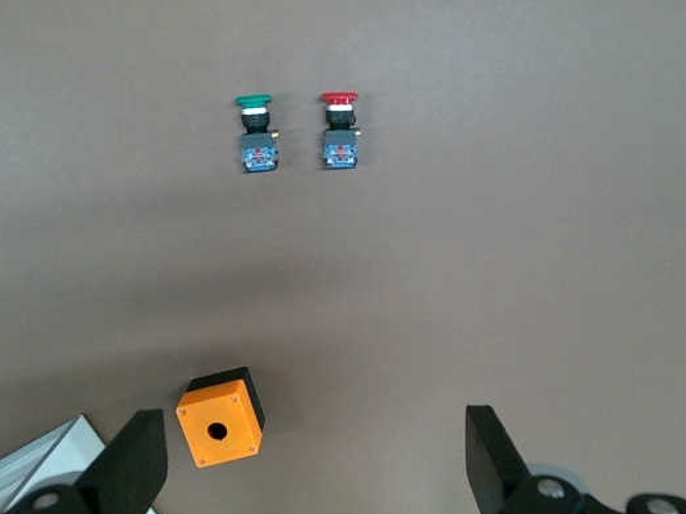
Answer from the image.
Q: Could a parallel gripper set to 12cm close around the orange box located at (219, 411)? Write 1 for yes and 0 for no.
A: 1
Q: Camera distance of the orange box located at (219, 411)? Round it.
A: Approximately 56cm
